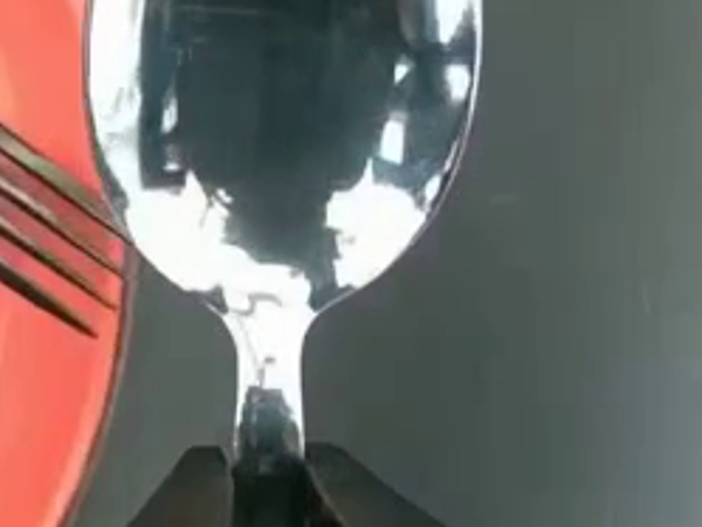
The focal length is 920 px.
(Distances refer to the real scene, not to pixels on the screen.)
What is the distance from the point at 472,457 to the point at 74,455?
0.377 ft

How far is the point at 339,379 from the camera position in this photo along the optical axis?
227mm

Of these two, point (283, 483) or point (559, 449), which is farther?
point (559, 449)

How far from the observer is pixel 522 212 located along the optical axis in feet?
0.801

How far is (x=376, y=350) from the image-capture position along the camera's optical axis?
0.231 meters

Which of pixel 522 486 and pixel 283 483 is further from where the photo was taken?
pixel 522 486

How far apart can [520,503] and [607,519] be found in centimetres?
3.0

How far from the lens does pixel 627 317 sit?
0.262 meters

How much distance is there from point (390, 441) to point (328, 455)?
0.136m

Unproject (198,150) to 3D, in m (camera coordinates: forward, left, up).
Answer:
(0.092, 0.016, 0.011)

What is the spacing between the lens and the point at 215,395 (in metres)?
0.213

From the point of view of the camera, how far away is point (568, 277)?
253mm

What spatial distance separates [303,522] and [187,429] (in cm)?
12.5

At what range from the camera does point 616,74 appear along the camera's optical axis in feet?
0.824

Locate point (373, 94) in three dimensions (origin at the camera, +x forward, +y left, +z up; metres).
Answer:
(0.095, -0.002, 0.017)

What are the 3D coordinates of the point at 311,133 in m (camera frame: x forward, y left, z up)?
(0.093, 0.004, 0.013)

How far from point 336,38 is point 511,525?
192mm

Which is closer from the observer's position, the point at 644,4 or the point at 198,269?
the point at 198,269

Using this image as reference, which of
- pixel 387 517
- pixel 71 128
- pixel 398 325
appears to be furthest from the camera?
pixel 398 325

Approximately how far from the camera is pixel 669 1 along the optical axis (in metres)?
0.256

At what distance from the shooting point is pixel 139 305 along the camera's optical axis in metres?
0.203

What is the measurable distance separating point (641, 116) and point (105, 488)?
0.545 feet

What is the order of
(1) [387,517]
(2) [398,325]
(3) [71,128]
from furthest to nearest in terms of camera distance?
(2) [398,325]
(3) [71,128]
(1) [387,517]
